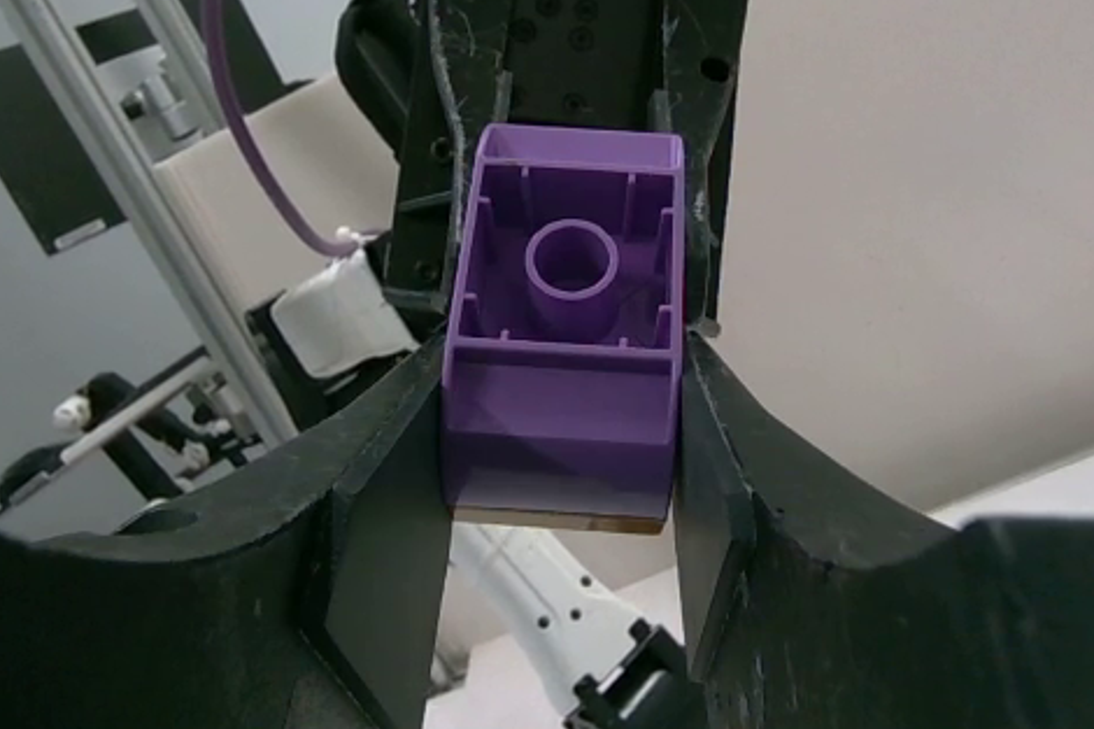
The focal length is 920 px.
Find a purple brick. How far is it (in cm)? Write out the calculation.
Pixel: (566, 313)
Opposite edges: (553, 511), (578, 130)
Size in pixels = sqrt((578 - 553)^2 + (511 - 130)^2) = 382 px
Physical size: about 5.9 cm
Distance = focal length * physical size / size in pixels = 920 * 5.9 / 382 = 14.2 cm
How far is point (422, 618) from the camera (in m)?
0.11
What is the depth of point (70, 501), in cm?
232.7
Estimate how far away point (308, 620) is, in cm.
7.0
